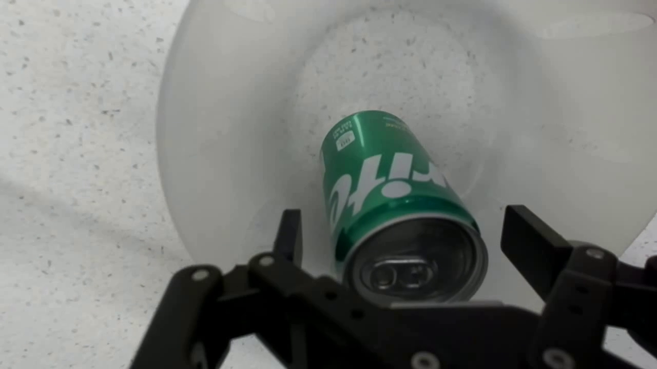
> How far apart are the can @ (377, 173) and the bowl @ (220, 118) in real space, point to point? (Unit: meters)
0.103
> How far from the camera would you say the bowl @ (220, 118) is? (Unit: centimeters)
20.7
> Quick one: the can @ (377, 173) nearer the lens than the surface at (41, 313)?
Yes.
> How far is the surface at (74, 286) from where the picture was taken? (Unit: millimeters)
253
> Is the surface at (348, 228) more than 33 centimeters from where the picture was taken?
No.
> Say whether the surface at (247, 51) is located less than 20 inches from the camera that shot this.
Yes.
